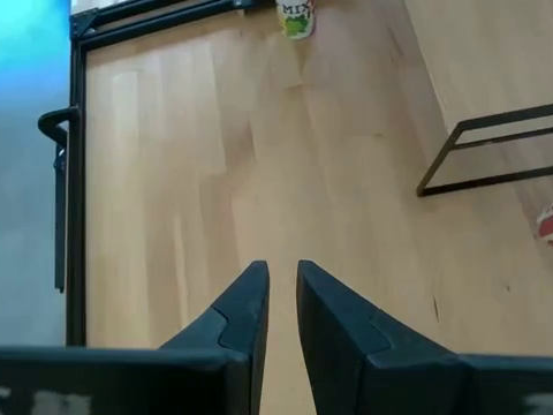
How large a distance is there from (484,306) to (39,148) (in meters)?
1.860

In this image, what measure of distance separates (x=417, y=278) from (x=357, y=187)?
14.5 centimetres

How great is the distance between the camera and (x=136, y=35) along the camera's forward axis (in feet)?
2.238

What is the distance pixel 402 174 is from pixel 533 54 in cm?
19.5

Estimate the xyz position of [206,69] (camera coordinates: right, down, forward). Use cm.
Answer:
(-12.2, -23.9, 64.0)

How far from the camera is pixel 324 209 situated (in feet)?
1.762

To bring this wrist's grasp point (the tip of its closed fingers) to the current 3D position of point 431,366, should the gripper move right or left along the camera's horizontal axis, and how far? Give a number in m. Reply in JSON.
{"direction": "right", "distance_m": 0.016}

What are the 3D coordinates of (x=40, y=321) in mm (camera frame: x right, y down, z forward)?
(-932, 449, 1384)

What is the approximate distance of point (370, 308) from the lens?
76mm

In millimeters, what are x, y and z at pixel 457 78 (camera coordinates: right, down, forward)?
(191, -136, 411)

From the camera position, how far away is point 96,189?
592 millimetres

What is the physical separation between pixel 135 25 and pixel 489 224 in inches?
26.36

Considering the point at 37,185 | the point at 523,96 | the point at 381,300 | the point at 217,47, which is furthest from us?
the point at 37,185

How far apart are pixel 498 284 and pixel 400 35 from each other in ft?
1.313

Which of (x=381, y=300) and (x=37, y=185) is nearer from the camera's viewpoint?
(x=381, y=300)

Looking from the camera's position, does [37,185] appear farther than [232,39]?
Yes

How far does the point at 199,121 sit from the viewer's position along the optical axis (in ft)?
1.996

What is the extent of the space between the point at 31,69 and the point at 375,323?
2.322m

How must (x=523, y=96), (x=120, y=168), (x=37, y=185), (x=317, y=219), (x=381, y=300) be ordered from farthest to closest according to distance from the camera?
(x=37, y=185), (x=120, y=168), (x=317, y=219), (x=381, y=300), (x=523, y=96)

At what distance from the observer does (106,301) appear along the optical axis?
1.741ft

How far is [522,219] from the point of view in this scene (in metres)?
0.502

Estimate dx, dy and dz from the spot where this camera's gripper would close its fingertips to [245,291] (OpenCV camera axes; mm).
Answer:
(-8, -2, -28)

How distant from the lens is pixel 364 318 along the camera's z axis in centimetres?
7.0

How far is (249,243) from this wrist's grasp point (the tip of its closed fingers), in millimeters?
427

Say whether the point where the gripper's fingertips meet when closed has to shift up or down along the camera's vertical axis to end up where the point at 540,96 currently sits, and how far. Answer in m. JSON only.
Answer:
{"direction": "up", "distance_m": 0.131}

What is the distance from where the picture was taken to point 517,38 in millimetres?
416

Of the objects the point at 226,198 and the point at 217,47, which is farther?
the point at 217,47
